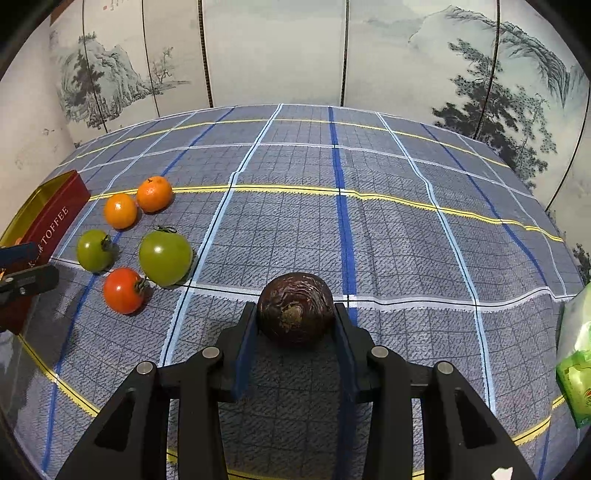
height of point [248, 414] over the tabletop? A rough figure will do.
About 0 cm
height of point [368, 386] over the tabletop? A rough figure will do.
About 5 cm
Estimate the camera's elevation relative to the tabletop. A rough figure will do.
About 12 cm
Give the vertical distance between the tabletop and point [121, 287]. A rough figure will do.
About 2 cm
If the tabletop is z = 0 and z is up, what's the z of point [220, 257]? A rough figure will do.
About 0 cm
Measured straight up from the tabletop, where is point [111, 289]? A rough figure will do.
About 2 cm
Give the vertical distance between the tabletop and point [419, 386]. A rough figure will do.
About 5 cm
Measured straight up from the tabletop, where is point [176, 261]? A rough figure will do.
About 2 cm
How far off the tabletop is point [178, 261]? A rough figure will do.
About 2 cm
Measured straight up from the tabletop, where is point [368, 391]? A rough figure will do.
About 5 cm
